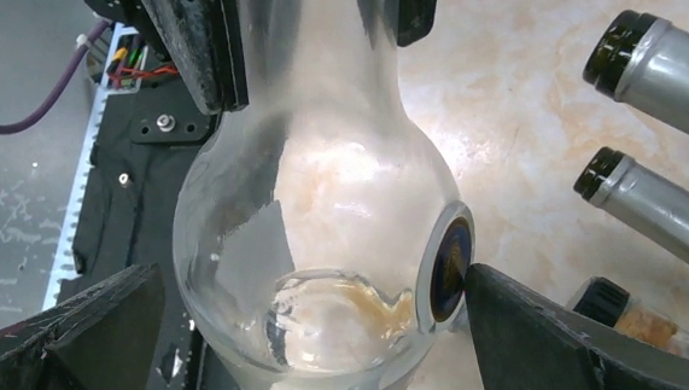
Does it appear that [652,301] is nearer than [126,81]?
Yes

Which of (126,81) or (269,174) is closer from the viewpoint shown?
(269,174)

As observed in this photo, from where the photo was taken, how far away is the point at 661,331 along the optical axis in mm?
140

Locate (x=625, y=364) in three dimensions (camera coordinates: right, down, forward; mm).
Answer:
(43, 26, 80)

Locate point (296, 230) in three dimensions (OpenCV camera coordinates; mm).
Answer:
(-10, 7, 107)

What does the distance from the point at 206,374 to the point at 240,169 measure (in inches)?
10.79

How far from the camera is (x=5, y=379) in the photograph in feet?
0.240

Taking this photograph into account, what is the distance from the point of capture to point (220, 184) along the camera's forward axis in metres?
0.115

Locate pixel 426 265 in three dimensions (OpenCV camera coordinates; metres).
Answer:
(0.020, 0.017, 0.130)

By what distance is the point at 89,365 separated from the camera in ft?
0.327

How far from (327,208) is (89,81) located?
41.1 cm

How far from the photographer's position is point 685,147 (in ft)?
1.021

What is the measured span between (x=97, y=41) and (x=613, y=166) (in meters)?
0.421

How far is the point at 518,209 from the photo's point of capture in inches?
12.71

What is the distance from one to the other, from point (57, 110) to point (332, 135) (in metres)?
0.427

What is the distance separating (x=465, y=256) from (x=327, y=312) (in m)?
0.051

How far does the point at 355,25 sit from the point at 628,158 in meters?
0.218

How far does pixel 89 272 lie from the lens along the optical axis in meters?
0.374

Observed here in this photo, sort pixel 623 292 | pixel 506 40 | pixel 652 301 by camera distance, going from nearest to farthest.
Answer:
pixel 623 292 → pixel 652 301 → pixel 506 40

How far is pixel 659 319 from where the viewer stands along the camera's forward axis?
14.3 cm

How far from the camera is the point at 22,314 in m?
0.376

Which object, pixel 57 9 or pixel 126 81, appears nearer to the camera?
pixel 126 81

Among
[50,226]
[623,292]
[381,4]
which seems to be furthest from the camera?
[50,226]
